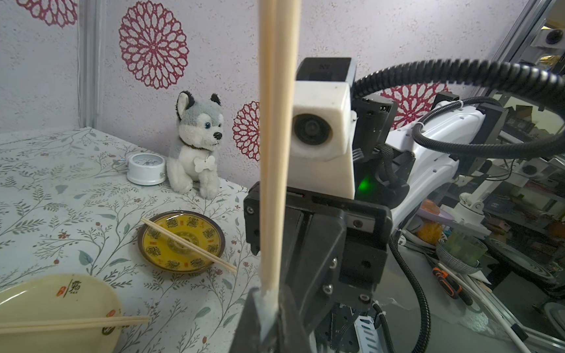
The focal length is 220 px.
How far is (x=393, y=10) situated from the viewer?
21.14 inches

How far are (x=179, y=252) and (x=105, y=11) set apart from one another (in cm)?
69.3

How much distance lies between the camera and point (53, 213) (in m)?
0.364

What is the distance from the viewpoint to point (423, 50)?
0.557 m

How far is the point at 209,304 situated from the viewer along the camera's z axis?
1.098ft

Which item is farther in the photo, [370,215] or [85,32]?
[85,32]

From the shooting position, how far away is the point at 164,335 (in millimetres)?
278

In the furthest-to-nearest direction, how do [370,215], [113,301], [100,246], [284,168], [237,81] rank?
[237,81]
[100,246]
[113,301]
[370,215]
[284,168]

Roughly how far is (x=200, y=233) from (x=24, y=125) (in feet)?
1.812

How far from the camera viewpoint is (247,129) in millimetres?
676

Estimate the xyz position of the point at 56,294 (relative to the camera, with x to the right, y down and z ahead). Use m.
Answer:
(-0.277, 0.135, 0.259)

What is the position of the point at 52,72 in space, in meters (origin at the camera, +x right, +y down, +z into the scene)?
(-0.621, -0.265, 0.564)

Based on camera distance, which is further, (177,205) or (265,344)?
(177,205)

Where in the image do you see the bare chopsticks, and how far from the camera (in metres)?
(275, 131), 0.058 metres

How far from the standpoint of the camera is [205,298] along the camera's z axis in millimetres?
341

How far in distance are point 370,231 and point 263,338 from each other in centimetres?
9.9

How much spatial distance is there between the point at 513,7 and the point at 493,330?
27.22 inches

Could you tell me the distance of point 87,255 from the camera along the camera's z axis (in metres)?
0.325
